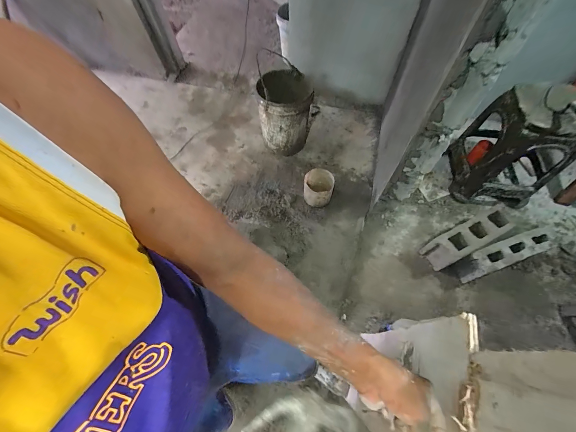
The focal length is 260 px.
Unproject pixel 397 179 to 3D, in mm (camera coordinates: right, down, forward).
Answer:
(475, -157, 1110)

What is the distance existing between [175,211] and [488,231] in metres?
1.406

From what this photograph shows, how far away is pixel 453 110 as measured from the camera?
830 mm

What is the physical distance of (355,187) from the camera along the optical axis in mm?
1638

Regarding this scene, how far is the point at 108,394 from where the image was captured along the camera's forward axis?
0.225m

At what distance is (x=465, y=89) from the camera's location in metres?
0.752

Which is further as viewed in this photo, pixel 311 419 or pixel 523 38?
pixel 523 38

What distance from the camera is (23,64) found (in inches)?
5.80

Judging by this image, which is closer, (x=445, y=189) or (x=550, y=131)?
(x=550, y=131)

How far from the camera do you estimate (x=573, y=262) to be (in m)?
1.359

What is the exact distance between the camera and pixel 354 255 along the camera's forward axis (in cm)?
136.7

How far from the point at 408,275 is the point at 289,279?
1188 millimetres

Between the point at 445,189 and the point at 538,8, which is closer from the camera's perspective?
the point at 538,8

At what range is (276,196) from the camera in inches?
60.19

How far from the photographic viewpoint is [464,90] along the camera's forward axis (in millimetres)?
757

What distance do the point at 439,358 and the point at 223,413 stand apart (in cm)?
61.4

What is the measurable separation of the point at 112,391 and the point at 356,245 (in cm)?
127.2

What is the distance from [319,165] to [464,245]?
3.076 ft

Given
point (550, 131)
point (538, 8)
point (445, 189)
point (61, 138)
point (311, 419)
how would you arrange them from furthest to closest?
point (445, 189), point (550, 131), point (538, 8), point (311, 419), point (61, 138)

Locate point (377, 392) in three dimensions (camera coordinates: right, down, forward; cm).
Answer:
(11.1, 21.9, 31.9)

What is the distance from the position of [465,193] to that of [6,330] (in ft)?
6.012

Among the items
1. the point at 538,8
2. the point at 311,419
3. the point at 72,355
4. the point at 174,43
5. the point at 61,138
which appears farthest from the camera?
the point at 174,43

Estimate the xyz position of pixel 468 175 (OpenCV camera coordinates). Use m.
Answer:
(1.048, -0.237, 1.485)
